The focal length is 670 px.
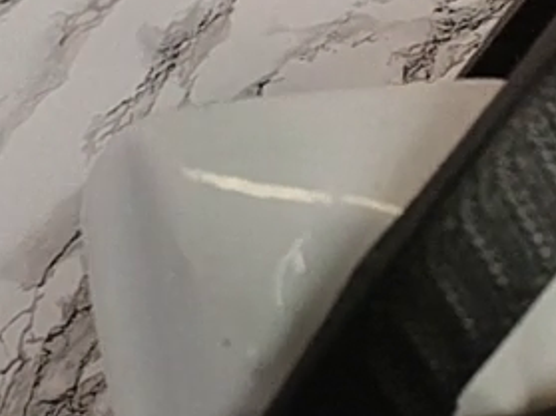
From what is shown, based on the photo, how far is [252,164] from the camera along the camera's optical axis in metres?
0.055

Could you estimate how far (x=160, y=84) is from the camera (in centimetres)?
28.4

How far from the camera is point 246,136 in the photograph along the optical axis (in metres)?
0.056

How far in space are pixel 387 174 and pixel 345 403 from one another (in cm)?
1.8

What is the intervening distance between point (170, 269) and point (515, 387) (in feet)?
0.098

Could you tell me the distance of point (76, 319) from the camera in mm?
232

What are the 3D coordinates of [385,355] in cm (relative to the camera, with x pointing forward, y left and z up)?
(4.5, -0.7, -1.0)

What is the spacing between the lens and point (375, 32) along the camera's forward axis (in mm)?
292

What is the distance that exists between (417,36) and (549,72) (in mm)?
262

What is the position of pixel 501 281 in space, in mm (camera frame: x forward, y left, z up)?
(43, -15, -5)

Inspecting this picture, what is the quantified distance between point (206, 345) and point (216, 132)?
0.018 metres

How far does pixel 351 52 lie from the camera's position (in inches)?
11.29

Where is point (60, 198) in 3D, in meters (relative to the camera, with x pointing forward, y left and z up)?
(0.259, 0.086, 0.005)

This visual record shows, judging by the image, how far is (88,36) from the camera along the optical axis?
0.992ft

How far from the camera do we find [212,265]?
54mm

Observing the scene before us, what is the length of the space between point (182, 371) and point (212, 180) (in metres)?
0.016

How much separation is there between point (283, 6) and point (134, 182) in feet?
0.863

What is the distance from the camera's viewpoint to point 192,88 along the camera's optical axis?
281 mm
